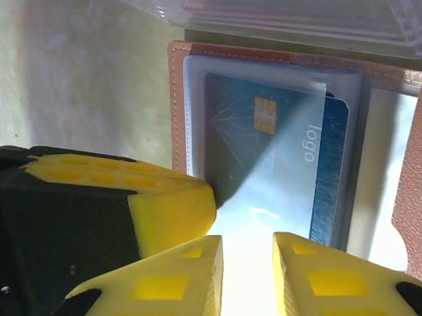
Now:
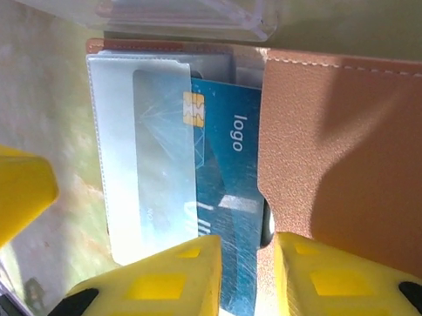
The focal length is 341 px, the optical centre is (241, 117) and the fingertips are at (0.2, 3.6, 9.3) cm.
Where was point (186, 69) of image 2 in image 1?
[321, 89]
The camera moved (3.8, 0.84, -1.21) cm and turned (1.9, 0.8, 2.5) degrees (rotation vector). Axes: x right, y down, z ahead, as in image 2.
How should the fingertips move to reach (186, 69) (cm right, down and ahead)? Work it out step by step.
In image 1: (321, 89)
Lens distortion: small
Corrected for the turn = (321, 89) rotated by (-1.9, -0.8, -2.5) degrees = (315, 97)
Parallax in x = 315 - 186 = 129 px
Pixels from centre = 315 - 241 = 74 px
Depth = (focal length * move right - pixels from centre * move ahead) / parallax = (341 * 3.8 - 74 * (-1.21)) / 129 = (1295.8 - (-89.54)) / 129 = 1385.34 / 129 = 10.7 cm
Right of the camera = (x - centre x) * depth / focal length = (186 - 241) * 10.7 / 341 = -1.7 cm
Down from the camera = (y - centre y) * depth / focal length = (69 - 117) * 10.7 / 341 = -1.5 cm
From the fingertips = (right, down, depth) - fingertips = (-1.7, -1.5, 10.7) - (0.2, 3.6, 9.3) = (-1.9, -5.1, 1.4) cm
Between the fingers? no
